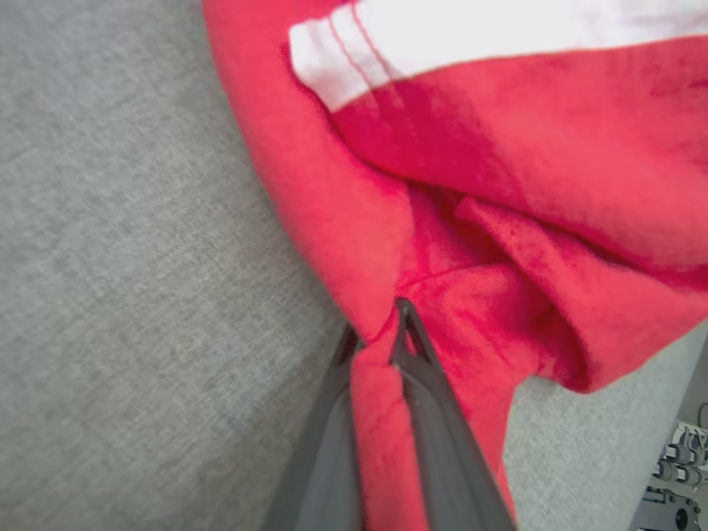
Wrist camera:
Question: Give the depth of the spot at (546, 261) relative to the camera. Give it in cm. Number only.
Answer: 9.3

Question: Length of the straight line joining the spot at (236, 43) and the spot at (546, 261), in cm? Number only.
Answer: 9.4

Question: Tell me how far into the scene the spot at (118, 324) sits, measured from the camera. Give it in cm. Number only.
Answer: 8.9

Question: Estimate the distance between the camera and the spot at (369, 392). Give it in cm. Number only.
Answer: 7.0

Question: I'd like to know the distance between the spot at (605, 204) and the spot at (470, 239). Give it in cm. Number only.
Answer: 3.6

